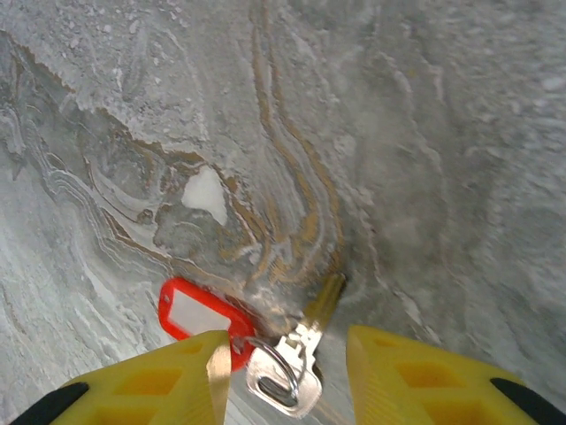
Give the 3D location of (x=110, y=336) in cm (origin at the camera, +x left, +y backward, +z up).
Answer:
(8.1, -16.0, -5.8)

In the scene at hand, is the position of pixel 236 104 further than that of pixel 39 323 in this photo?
No

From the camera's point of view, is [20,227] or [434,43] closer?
[434,43]

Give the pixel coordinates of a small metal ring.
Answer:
(276, 373)

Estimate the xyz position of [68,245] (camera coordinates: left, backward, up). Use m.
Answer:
(0.106, -0.169, -0.016)

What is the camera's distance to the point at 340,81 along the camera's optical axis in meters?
0.097

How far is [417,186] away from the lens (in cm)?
9.0

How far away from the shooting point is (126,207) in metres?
0.145

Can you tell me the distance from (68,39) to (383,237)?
0.159 metres

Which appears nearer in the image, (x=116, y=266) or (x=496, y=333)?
(x=496, y=333)

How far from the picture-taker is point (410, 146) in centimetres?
9.0

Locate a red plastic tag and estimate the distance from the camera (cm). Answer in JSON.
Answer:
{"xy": [196, 316], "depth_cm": 13.0}

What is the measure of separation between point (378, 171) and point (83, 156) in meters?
0.133

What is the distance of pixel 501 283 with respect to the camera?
0.273ft

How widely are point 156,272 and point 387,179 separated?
9.9cm

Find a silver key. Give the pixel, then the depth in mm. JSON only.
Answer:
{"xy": [307, 359], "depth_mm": 110}

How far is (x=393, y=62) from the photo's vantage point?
0.294 feet

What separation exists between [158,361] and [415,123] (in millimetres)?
83

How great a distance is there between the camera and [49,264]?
17.8 centimetres

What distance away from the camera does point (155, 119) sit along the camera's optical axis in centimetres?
13.2
